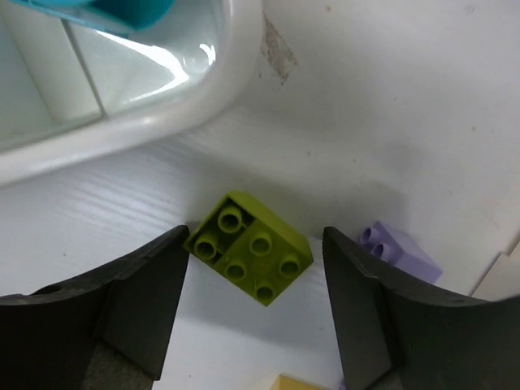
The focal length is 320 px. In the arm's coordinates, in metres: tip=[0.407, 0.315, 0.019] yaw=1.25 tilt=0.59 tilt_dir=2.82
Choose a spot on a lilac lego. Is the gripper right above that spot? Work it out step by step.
Lilac lego: at (392, 245)
Spot straight below the gripper: (254, 233)
Gap right in the image ~ 0.057 m
Gap up in the image ~ 0.003 m
Image right, in the arm's axes = (cos(yaw), sin(yaw)) = (cos(1.25), sin(1.25)) = (0.315, 0.949)
Image up, in the arm's axes = (-sin(yaw), cos(yaw)) = (-0.949, 0.315)
Move = gap right * image right + gap up * image up = 0.057 * (0.315, 0.949) + 0.003 * (-0.949, 0.315) = (0.015, 0.055) m
New position = tip + move = (0.407, 0.315) + (0.015, 0.055) = (0.422, 0.370) m
Distance to move = sqrt(0.015**2 + 0.055**2) = 0.057 m
Lined up (within 0.02 m)? 0.057 >= 0.02, so no
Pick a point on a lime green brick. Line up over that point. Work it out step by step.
Lime green brick: at (242, 240)
Spot straight below the gripper: (254, 233)
Gap right in the image ~ -0.004 m
Gap up in the image ~ 0.008 m (measured in the arm's xy plane; from this camera angle, the point appears below the landing spot)
Image right, in the arm's axes = (cos(yaw), sin(yaw)) = (cos(1.25), sin(1.25)) = (0.315, 0.949)
Image up, in the arm's axes = (-sin(yaw), cos(yaw)) = (-0.949, 0.315)
Move = gap right * image right + gap up * image up = -0.004 * (0.315, 0.949) + 0.008 * (-0.949, 0.315) = (-0.009, -0.001) m
New position = tip + move = (0.407, 0.315) + (-0.009, -0.001) = (0.398, 0.314) m
Distance to move = sqrt((-0.009)**2 + (-0.001)**2) = 0.009 m
Lined up already (within 0.02 m)? 0.009 < 0.02, so yes
